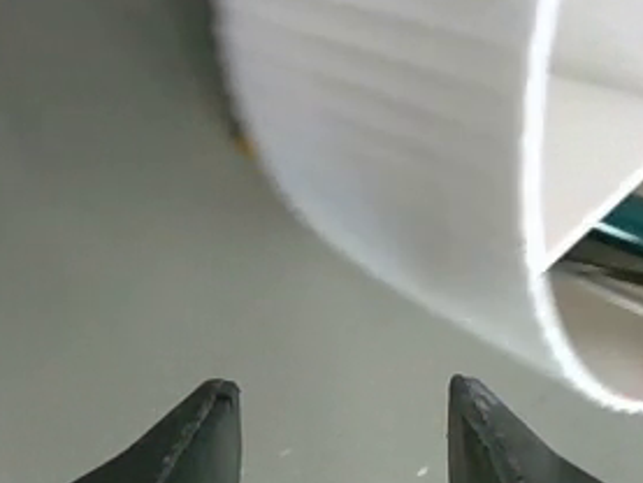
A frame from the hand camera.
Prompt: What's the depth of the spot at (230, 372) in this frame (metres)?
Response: 0.230 m.

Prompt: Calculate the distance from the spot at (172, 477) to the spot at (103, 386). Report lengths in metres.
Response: 0.112 m.

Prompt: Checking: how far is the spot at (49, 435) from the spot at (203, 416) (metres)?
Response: 0.092 m.

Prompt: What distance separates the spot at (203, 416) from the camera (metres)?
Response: 0.123 m.

